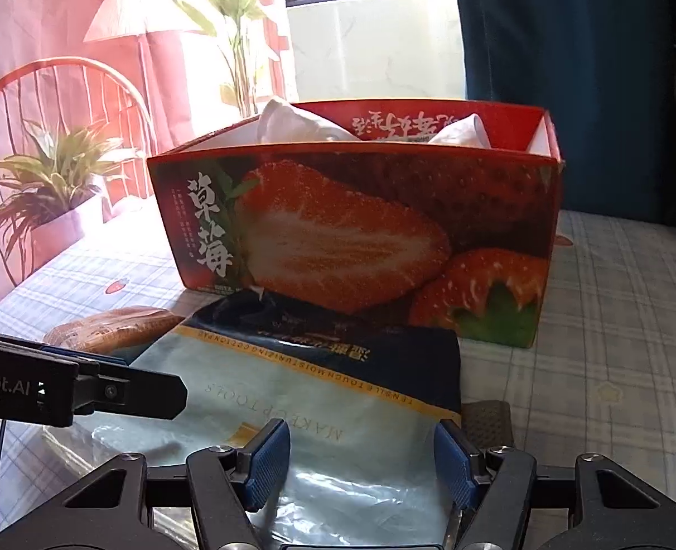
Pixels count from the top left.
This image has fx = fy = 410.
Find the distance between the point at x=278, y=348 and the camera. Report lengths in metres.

approximately 0.173 metres

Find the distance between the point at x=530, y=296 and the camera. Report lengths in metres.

approximately 0.235 metres

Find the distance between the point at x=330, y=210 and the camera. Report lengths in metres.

approximately 0.266 metres

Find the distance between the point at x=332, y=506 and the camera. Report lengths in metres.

approximately 0.119 metres

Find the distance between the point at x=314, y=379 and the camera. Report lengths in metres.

approximately 0.158 metres

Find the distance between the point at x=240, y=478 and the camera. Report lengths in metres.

approximately 0.083 metres

